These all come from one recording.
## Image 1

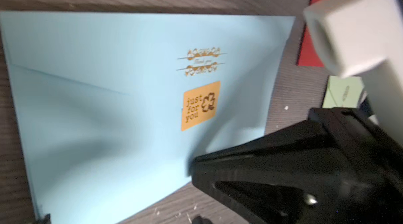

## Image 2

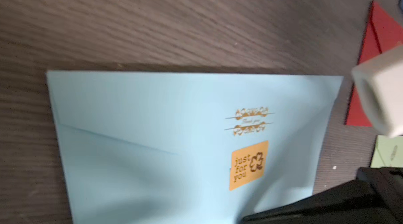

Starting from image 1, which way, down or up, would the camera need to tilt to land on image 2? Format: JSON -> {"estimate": "up"}
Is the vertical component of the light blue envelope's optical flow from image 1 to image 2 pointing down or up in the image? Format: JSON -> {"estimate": "down"}
